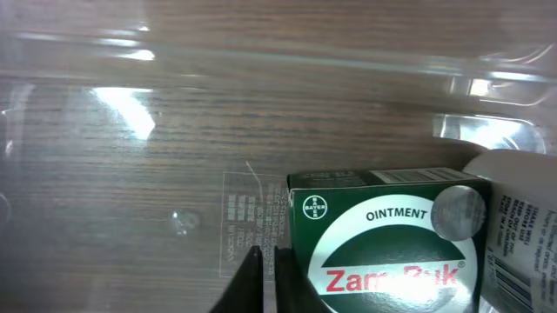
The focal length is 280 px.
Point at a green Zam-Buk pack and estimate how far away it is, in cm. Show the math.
Pixel: (387, 225)
Endpoints: (292, 244), (484, 239)
Apparent size = sqrt((484 - 292)**2 + (244 - 239)**2) = 192 px
Real size ~ 6.0 cm
Distance = focal length * real size / apparent size = 280 * 6.0 / 192 = 8.8 cm
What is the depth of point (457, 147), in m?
0.115
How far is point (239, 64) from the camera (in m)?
0.112
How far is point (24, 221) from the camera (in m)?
0.126
